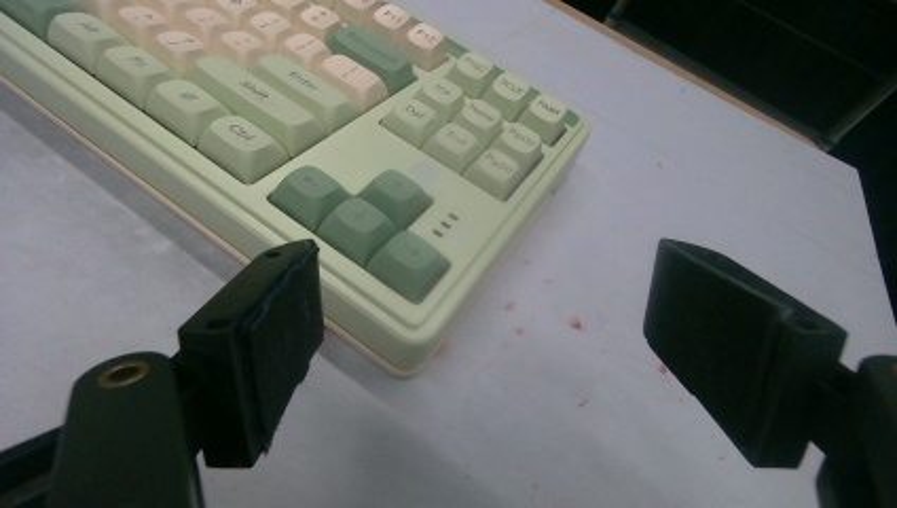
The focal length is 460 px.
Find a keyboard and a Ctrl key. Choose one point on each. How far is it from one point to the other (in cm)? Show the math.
Keyboard: at (307, 119), depth ≈ 15.7 cm
Ctrl key: at (244, 151), depth ≈ 14.1 cm
Difference in the image plane ≈ 2.1 cm
Depth difference = 15.7 - 14.1 = 1.6 cm
Total distance = √(difference in the image plane² + depth difference²) = √(2.1² + 1.6²) = 2.6 cm
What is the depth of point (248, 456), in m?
0.07
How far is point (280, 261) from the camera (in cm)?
8.6
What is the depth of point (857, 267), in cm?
28.0
